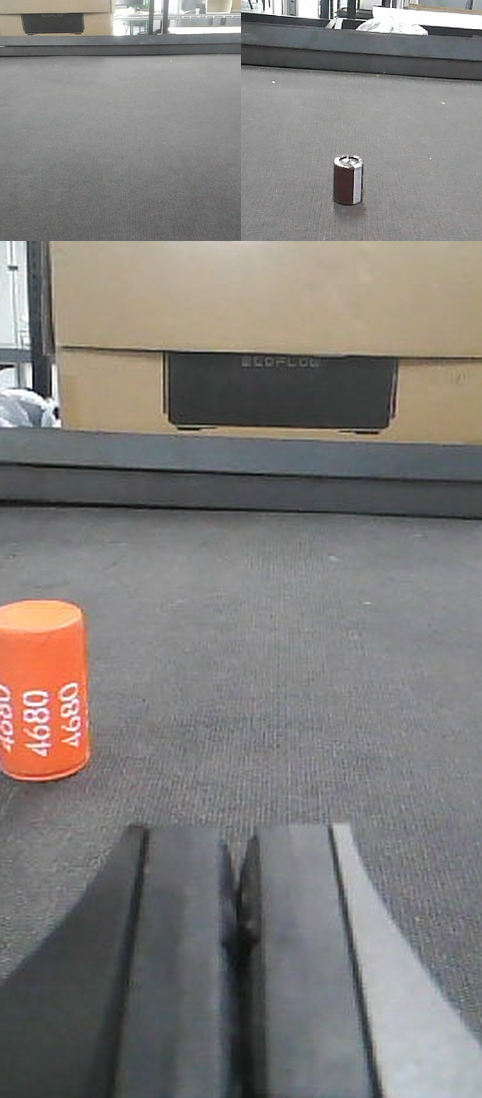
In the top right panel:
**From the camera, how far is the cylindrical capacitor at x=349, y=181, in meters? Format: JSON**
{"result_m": 0.418}

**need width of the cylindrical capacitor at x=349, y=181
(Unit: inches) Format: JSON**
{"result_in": 1.1}

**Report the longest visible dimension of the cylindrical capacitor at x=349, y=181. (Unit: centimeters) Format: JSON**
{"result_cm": 4.8}

